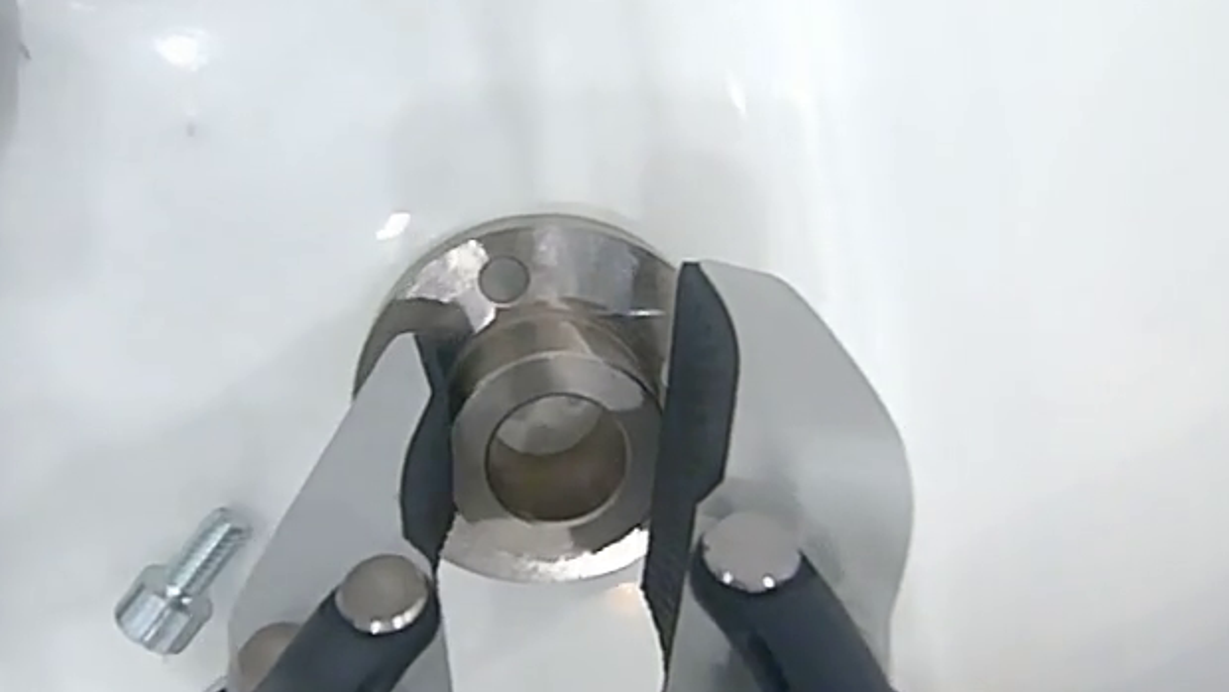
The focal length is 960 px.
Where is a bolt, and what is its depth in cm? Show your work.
Pixel: (165, 603)
Opposite edges: (138, 643), (233, 516)
Apparent size = √((233 − 138)² + (643 − 516)²) = 159 px
Physical size ≈ 2.4 cm
Distance from the camera = focal length × physical size ÷ apparent size = 960 × 2.4 ÷ 159 = 14.5 cm
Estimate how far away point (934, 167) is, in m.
0.144
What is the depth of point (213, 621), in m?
0.154
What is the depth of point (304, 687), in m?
0.077
